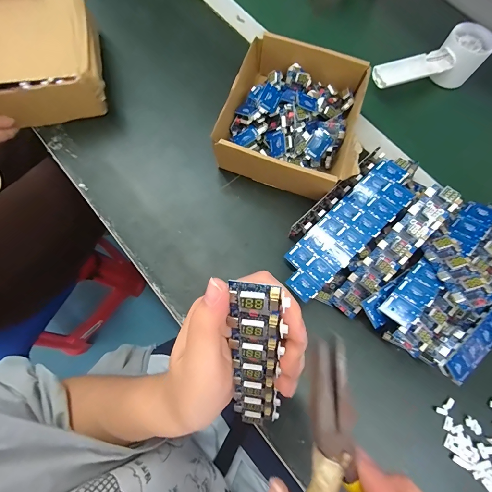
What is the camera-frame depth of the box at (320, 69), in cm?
34.0
